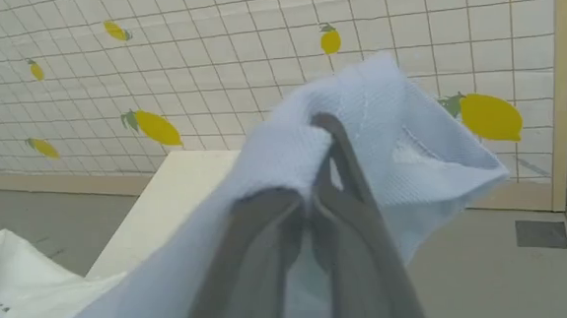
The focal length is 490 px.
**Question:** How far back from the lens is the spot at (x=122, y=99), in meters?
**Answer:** I'd estimate 0.895 meters.

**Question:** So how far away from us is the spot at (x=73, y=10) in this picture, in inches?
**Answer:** It's about 30.4 inches away.

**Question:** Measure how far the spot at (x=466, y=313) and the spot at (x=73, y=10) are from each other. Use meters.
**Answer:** That's roughly 0.754 meters.

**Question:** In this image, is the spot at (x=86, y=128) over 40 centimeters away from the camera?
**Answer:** Yes

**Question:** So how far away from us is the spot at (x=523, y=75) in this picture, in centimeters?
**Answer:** Around 61.9 centimeters.

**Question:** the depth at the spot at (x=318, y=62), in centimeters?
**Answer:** About 70.1 centimeters from the camera.

